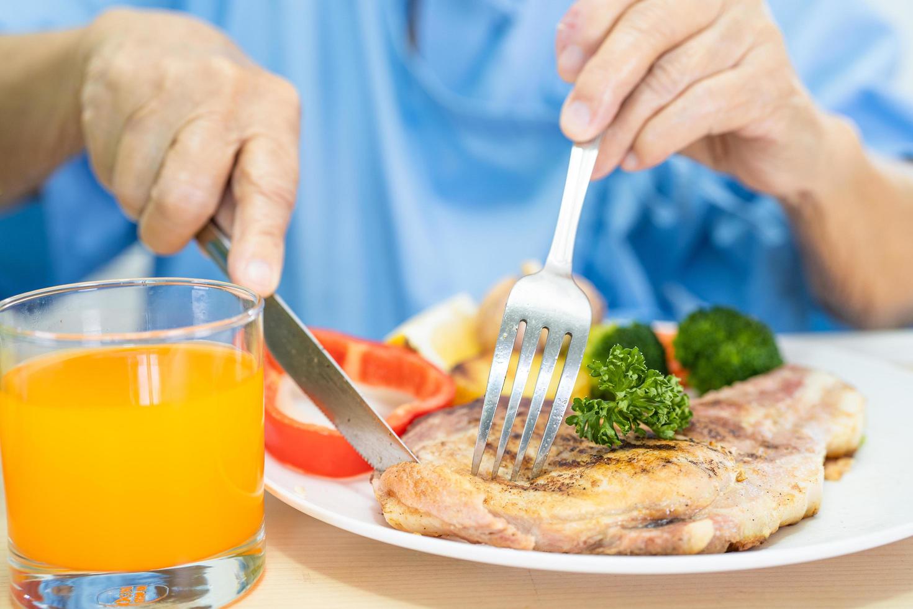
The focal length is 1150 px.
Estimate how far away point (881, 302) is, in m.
0.675
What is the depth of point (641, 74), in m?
0.449
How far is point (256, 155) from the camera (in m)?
0.444
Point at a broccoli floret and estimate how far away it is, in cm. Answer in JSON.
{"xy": [724, 348], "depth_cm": 49.1}
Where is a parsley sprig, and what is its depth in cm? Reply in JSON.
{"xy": [630, 401], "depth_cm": 36.1}
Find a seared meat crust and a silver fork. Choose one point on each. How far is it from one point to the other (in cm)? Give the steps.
Seared meat crust: at (635, 478), depth ≈ 33.9 cm
Silver fork: at (540, 314), depth ≈ 38.9 cm
Difference across the image ≈ 5.4 cm
Depth difference = 38.9 - 33.9 = 5.0 cm
Straight-line distance = √(difference across the image² + depth difference²) = √(5.4² + 5.0²) = 7.4 cm
